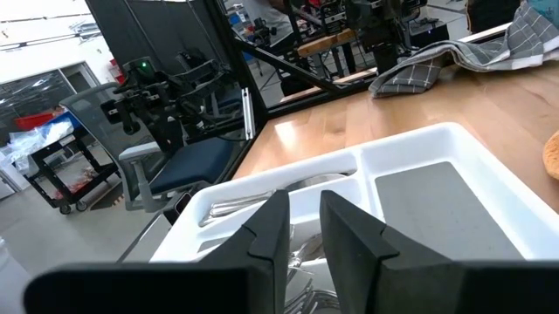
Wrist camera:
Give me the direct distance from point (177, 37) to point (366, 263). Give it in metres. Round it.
2.8 meters
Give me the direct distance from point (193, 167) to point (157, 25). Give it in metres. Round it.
1.5 meters
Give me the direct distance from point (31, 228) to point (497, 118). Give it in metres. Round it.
4.6 meters
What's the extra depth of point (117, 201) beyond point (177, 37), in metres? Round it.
0.7 meters
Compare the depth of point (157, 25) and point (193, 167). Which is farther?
point (157, 25)
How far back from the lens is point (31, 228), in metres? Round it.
3.5 meters
